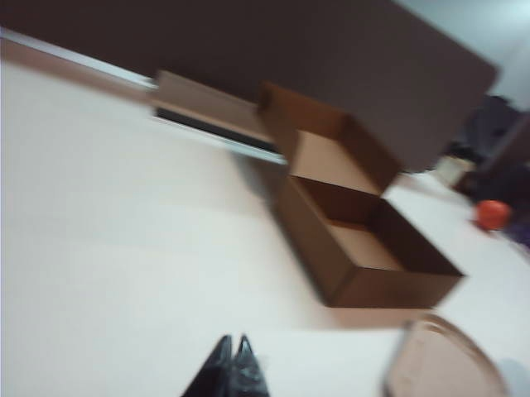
1. The lid at (443,360) sits on which side of the fingers, left or right?
Right, I think.
2. How far ahead of your fingertips is the lid at (443,360), counting only the way the gripper faces?
0.225m from the fingertips.
